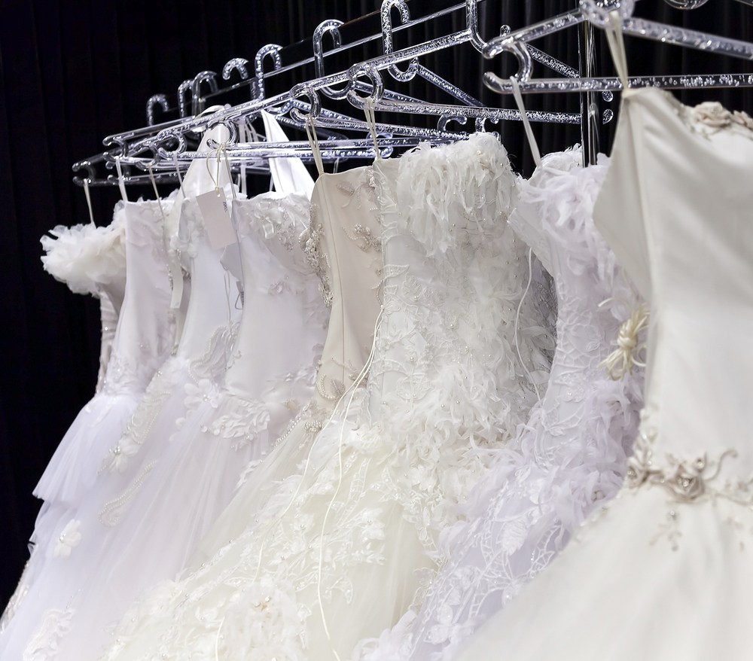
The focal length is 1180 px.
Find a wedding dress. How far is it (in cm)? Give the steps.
Location: (343, 344)
Edge pixels: (199, 564), (370, 169)
Apparent size = √((370 − 199)² + (564 − 169)²) = 430 px
Actual size ≈ 65.5 cm
Distance = focal length × actual size / apparent size = 1180 × 65.5 / 430 = 179.7 cm
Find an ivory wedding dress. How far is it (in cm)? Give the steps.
Location: (122, 364)
Edge pixels: (70, 506), (169, 203)
Apparent size = √((169 − 70)² + (506 − 203)²) = 319 px
Actual size ≈ 61.7 cm
Distance = focal length × actual size / apparent size = 1180 × 61.7 / 319 = 228.2 cm
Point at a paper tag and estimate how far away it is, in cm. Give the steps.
Location: (216, 218)
Edge pixels: (209, 191), (224, 247)
Apparent size = √((224 − 209)² + (247 − 191)²) = 58 px
Actual size ≈ 9.8 cm
Distance = focal length × actual size / apparent size = 1180 × 9.8 / 58 = 199.4 cm
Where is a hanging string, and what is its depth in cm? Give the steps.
Location: (518, 326)
Edge pixels: (528, 249), (539, 400)
Apparent size = √((539 − 528)² + (400 − 249)²) = 151 px
Actual size ≈ 20.7 cm
Distance = focal length × actual size / apparent size = 1180 × 20.7 / 151 = 161.8 cm
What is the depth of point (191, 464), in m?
1.994
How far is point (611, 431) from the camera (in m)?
1.412
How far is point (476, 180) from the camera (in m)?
1.613
